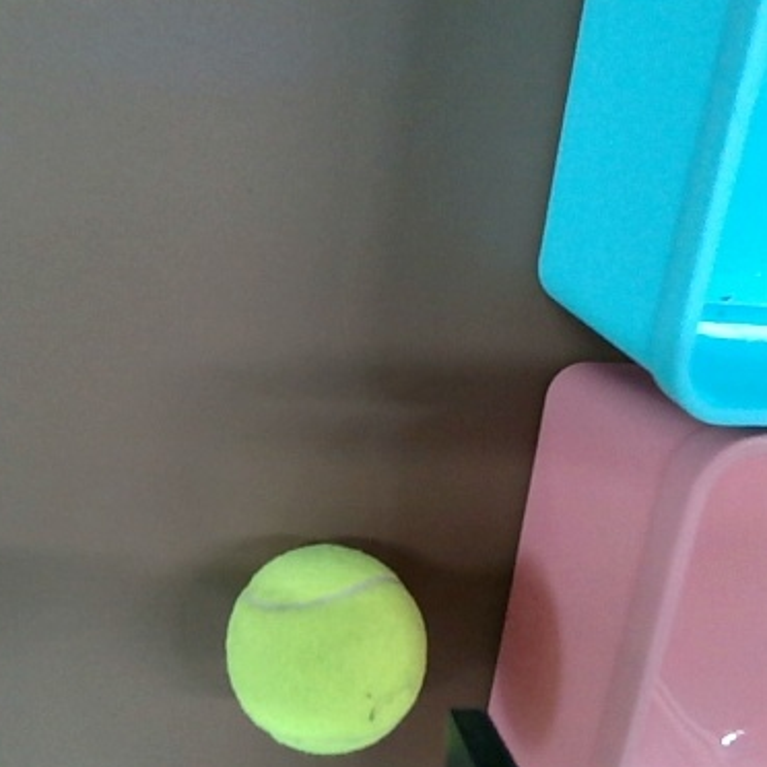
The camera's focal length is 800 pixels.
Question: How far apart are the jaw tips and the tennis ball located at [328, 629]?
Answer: Approximately 7.6 centimeters

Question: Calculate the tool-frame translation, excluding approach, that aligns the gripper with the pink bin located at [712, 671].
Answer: Right: 18.3 centimeters; down: 4.8 centimeters

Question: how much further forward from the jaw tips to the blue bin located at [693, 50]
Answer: Approximately 1.8 centimeters

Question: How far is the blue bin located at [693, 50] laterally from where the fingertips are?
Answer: Right: 10.0 centimeters

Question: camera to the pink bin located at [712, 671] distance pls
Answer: Approximately 30.7 centimeters

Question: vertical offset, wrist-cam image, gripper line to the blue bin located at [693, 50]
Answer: Up: 14.0 centimeters

